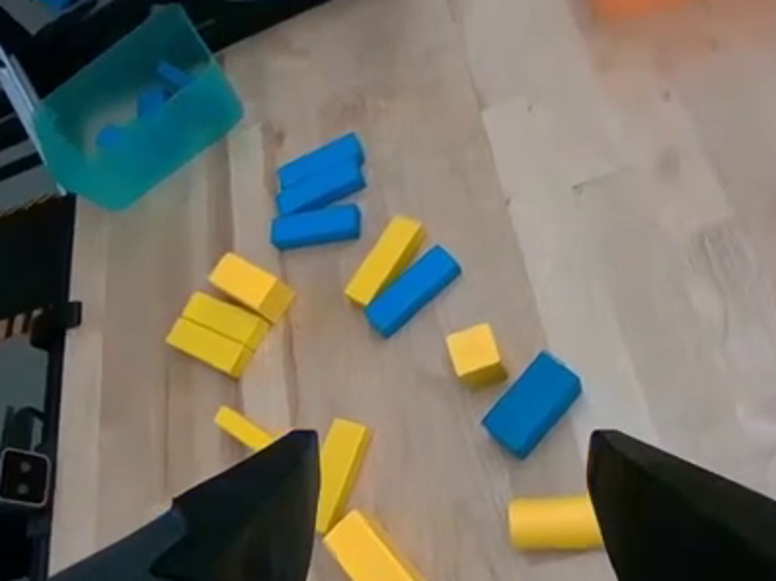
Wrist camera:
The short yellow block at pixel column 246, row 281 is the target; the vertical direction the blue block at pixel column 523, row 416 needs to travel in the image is up.
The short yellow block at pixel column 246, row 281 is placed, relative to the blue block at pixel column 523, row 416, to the left in this shot.
